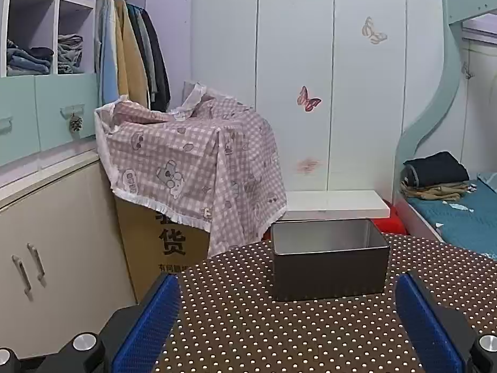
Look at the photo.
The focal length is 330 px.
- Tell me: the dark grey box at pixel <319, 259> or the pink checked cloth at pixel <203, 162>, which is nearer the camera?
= dark grey box
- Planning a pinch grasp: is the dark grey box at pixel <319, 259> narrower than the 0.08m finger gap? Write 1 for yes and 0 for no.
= 0
